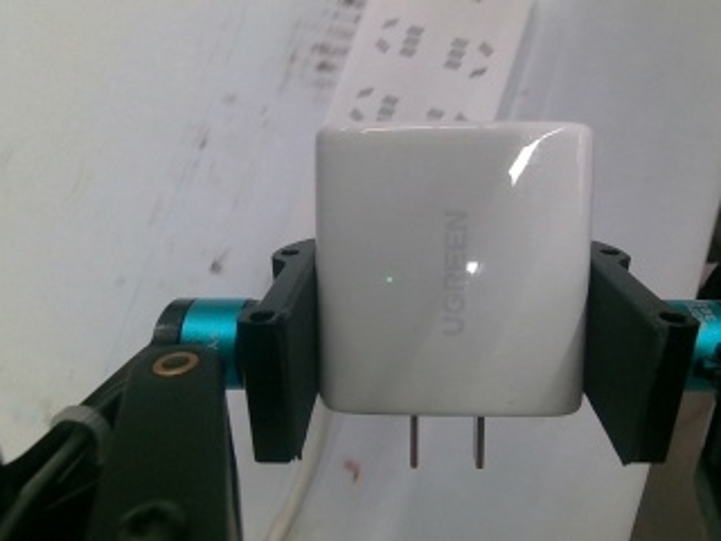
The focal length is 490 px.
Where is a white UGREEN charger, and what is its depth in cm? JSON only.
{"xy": [451, 262], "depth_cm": 8.9}
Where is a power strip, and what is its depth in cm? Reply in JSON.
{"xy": [429, 64], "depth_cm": 25.8}
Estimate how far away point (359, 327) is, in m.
0.092
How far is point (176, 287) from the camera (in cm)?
27.5
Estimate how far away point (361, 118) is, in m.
0.255
